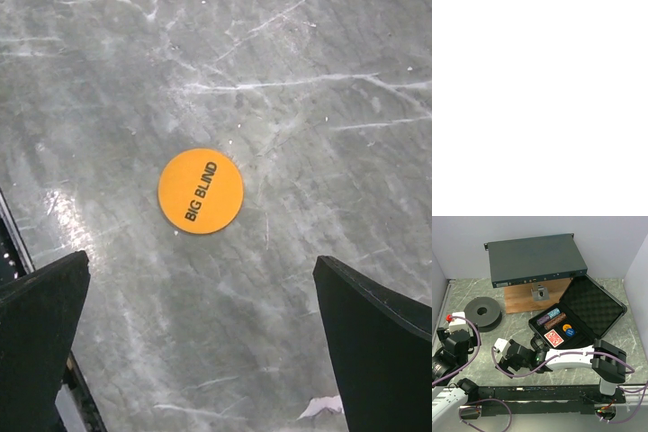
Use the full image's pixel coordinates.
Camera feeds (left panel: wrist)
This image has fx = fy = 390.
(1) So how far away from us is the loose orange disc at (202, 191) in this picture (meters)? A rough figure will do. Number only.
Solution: 0.22
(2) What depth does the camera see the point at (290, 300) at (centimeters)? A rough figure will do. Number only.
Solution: 22
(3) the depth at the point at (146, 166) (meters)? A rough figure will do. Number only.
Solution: 0.22
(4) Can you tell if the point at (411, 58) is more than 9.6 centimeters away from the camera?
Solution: yes
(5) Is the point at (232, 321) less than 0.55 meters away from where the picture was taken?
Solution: yes
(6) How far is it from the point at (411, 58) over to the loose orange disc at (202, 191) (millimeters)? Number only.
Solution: 145
